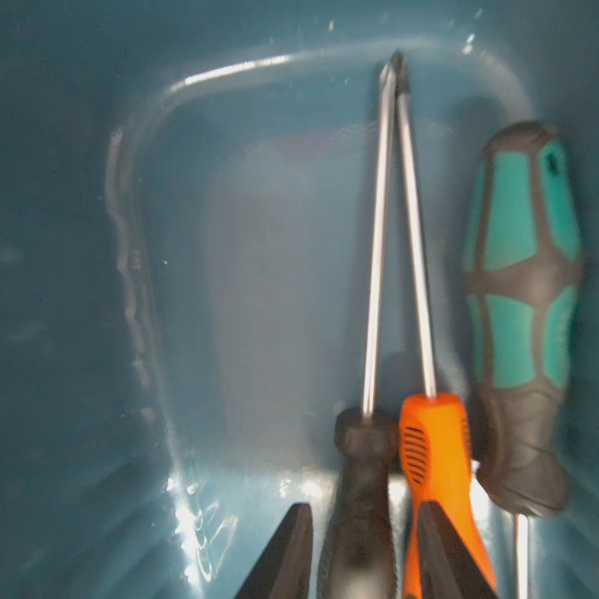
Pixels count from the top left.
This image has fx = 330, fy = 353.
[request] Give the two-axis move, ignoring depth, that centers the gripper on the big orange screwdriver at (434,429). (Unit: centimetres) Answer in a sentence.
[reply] Move 2.6 cm right and 1.5 cm up.
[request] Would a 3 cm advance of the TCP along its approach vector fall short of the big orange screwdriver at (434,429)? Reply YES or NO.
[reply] NO
